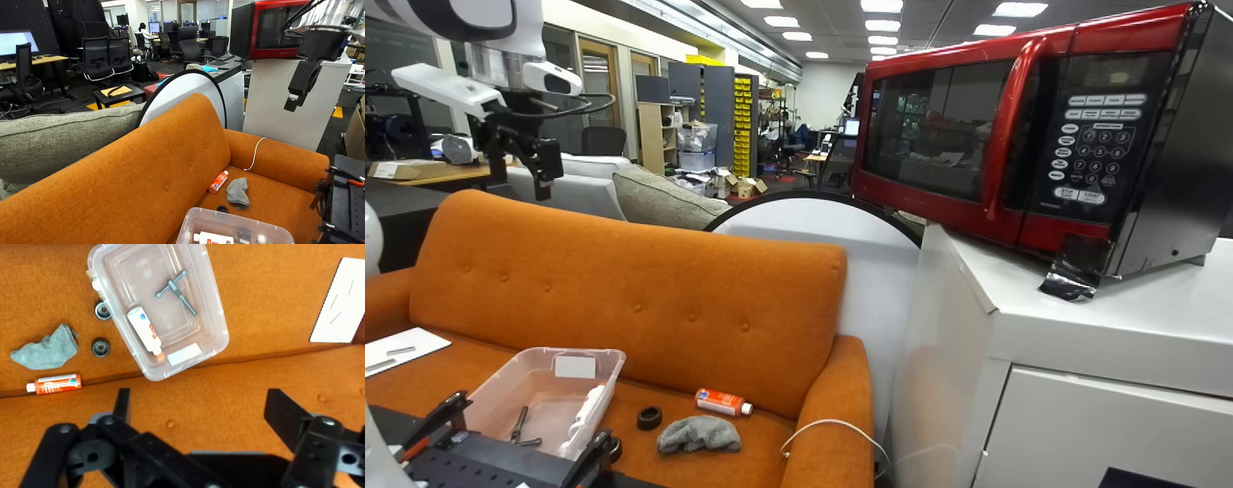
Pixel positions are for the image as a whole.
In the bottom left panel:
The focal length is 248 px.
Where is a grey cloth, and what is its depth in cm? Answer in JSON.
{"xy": [46, 351], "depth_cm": 77.9}
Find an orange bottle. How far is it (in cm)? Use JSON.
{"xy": [59, 384], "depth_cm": 83.4}
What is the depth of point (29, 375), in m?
0.828
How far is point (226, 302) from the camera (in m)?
0.751
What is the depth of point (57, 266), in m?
0.690
